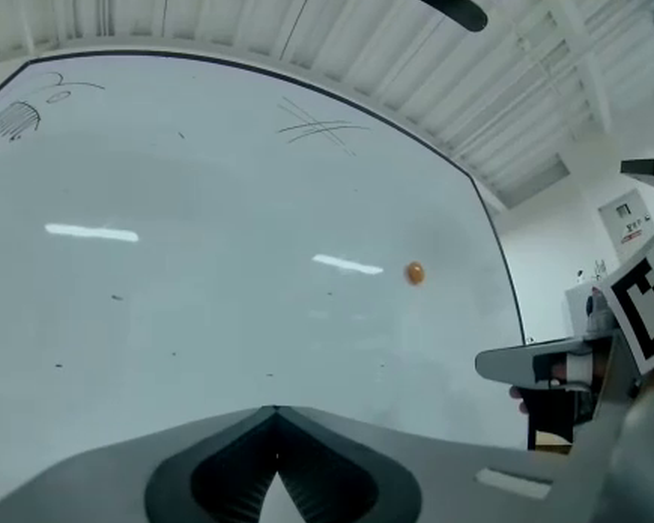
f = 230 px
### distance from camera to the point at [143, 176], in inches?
7.2 inches

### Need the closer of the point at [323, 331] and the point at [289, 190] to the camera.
the point at [323, 331]

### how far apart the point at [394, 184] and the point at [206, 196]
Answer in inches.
12.9 inches

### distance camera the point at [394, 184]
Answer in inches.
16.5 inches

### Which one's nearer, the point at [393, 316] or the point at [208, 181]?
the point at [208, 181]

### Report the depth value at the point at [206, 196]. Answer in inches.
8.3 inches

